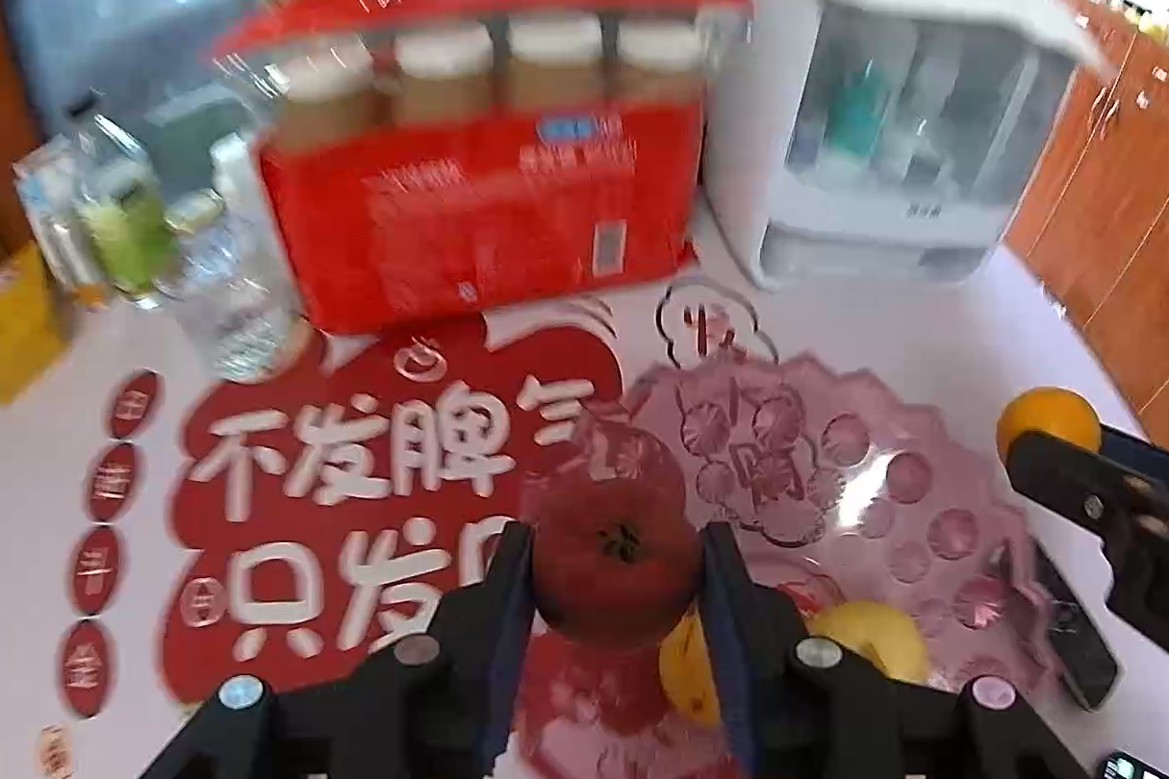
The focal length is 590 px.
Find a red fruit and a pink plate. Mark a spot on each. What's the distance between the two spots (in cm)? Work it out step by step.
Red fruit: pixel (619, 554), depth ≈ 10.7 cm
Pink plate: pixel (843, 489), depth ≈ 32.1 cm
Gap in the image plane ≈ 13.6 cm
Depth gap = 32.1 - 10.7 = 21.4 cm
Distance = √(gap in the image plane² + depth gap²) = √(13.6² + 21.4²) = 25.4 cm
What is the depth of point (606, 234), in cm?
39.3
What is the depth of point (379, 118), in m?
0.289
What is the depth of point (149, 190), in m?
0.356
